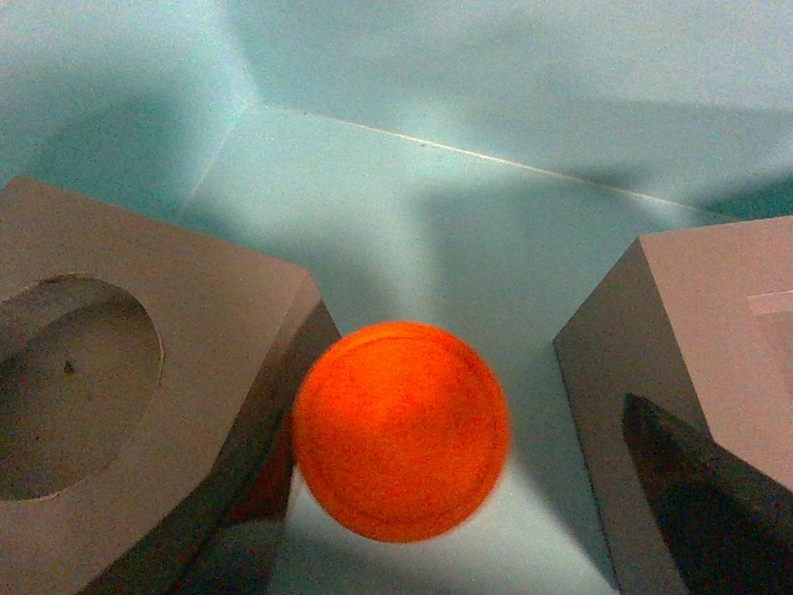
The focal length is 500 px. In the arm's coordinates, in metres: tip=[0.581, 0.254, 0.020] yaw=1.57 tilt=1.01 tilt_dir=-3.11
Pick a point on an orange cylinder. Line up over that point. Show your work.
Orange cylinder: at (400, 430)
Where the gripper would land: (435, 419)
Error right in the image ≈ -0.008 m
Error up in the image ≈ -0.003 m
Image right, in the arm's axes = (cos(yaw), sin(yaw)) = (cos(1.57), sin(1.57)) = (0.001, 1.000)
Image up, in the arm's axes = (-sin(yaw), cos(yaw)) = (-1.000, 0.001)
Move = error right · image right + error up · image up = -0.008 · (0.001, 1.000) + (-0.003) · (-1.000, 0.001) = (0.003, -0.008) m
Target = tip + move = (0.581, 0.254) + (0.003, -0.008) = (0.584, 0.246) m
Length of the move = √(0.003² + (-0.008)²) = 0.009 m
Lined up already (within 0.02 m)? 0.009 < 0.02, so yes
